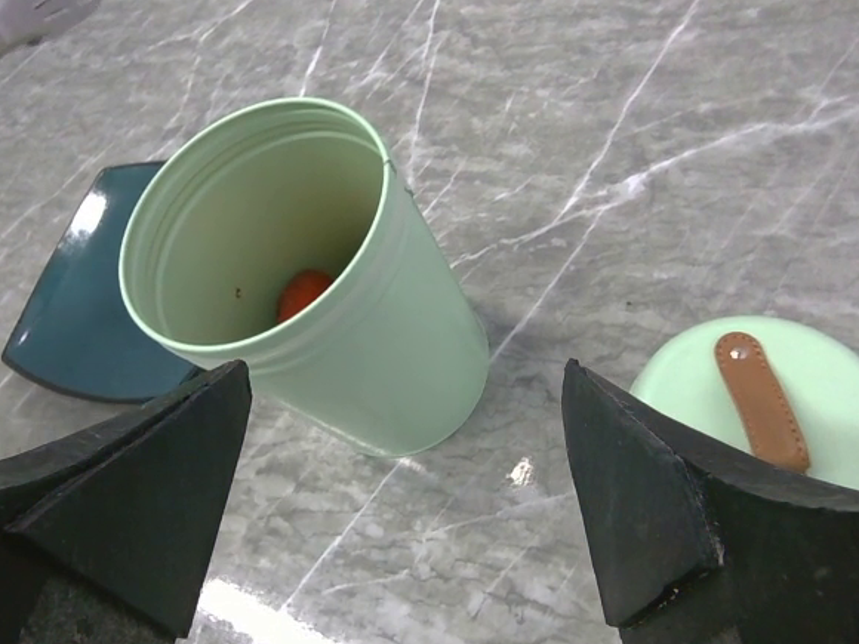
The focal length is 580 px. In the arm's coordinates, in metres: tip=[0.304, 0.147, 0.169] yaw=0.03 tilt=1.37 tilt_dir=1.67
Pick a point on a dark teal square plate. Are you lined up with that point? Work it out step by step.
Dark teal square plate: at (74, 344)
Where the gripper would land if lowered straight down: (521, 487)
Gap right in the image: about -0.295 m
Gap up in the image: about 0.104 m
Image right, in the arm's axes = (cos(yaw), sin(yaw)) = (cos(0.03), sin(0.03)) = (1.000, 0.030)
Image up, in the arm's axes = (-sin(yaw), cos(yaw)) = (-0.030, 1.000)
Move = gap right * image right + gap up * image up = -0.295 * (1.000, 0.030) + 0.104 * (-0.030, 1.000) = (-0.298, 0.095) m
New position = tip + move = (0.304, 0.147) + (-0.298, 0.095) = (0.006, 0.242) m
Distance to move = sqrt((-0.298)^2 + 0.095^2) = 0.313 m
Lined up (within 0.02 m)? 0.313 >= 0.02, so no
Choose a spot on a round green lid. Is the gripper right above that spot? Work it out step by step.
Round green lid: at (834, 393)
Where the gripper would land if lowered straight down: (521, 487)
Gap right in the image: about 0.137 m
Gap up in the image: about 0.026 m
Image right, in the arm's axes = (cos(yaw), sin(yaw)) = (cos(0.03), sin(0.03)) = (1.000, 0.030)
Image up, in the arm's axes = (-sin(yaw), cos(yaw)) = (-0.030, 1.000)
Move = gap right * image right + gap up * image up = 0.137 * (1.000, 0.030) + 0.026 * (-0.030, 1.000) = (0.136, 0.030) m
New position = tip + move = (0.304, 0.147) + (0.136, 0.030) = (0.440, 0.177) m
Distance to move = sqrt(0.136^2 + 0.030^2) = 0.139 m
Lined up (within 0.02 m)? 0.139 >= 0.02, so no
